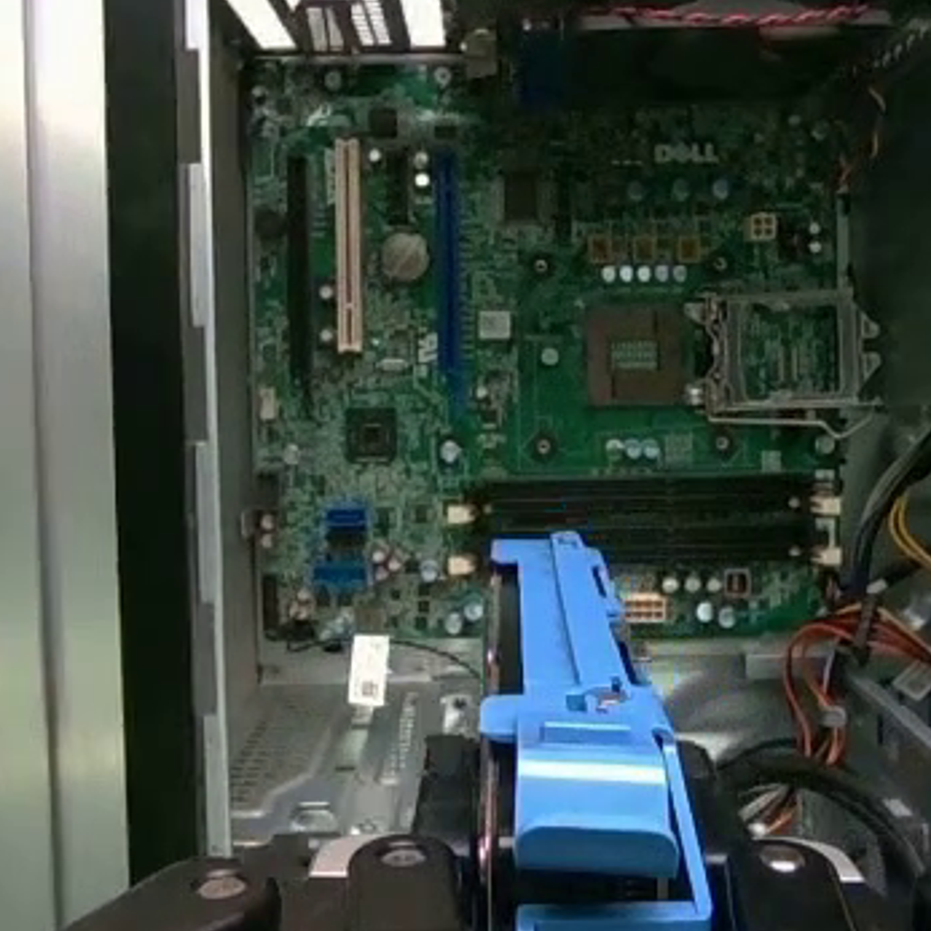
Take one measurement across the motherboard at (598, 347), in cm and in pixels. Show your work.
Actual span ≈ 24.5 cm
Opposite edges: (253, 353), (859, 344)
Apparent span = √((859 − 253)² + (353 − 344)²) = 606 px
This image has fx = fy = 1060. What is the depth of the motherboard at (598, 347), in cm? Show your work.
Depth = focal length × actual span / apparent span = 1060 × 24.5 / 606 = 42.9 cm
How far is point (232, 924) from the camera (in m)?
0.099
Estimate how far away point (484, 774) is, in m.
0.133
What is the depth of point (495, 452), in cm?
44.3
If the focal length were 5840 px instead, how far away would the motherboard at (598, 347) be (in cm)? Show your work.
Depth = focal length × actual span / apparent span = 5840 × 24.5 / 606 = 236.1 cm
